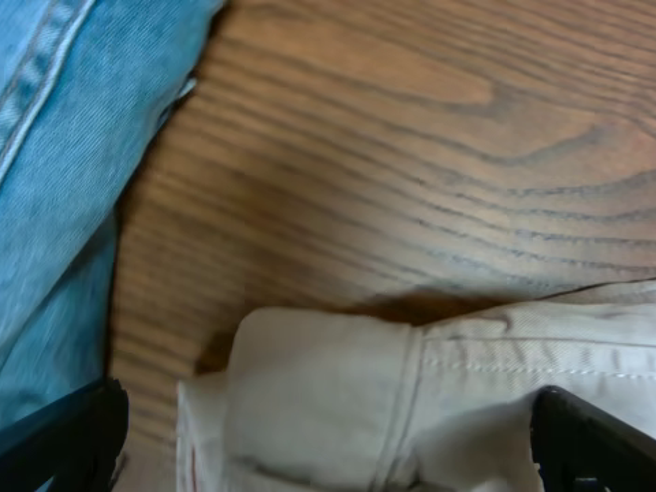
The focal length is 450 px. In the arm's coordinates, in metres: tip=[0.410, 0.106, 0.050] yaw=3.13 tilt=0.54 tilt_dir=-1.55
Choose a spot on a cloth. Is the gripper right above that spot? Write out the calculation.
Cloth: at (41, 82)
Where the gripper would land: (333, 360)
Offset right in the image ≈ -0.077 m
Offset up in the image ≈ 0.078 m
Image right, in the arm's axes = (cos(yaw), sin(yaw)) = (cos(3.13), sin(3.13)) = (-1.000, 0.012)
Image up, in the arm's axes = (-sin(yaw), cos(yaw)) = (-0.012, -1.000)
Move = offset right · image right + offset up · image up = -0.077 · (-1.000, 0.012) + 0.078 · (-0.012, -1.000) = (0.076, -0.079) m
Target = tip + move = (0.410, 0.106) + (0.076, -0.079) = (0.486, 0.027) m
Length of the move = √(0.076² + (-0.079)²) = 0.110 m
Lined up (within 0.02 m)? 0.110 ≥ 0.02, so no
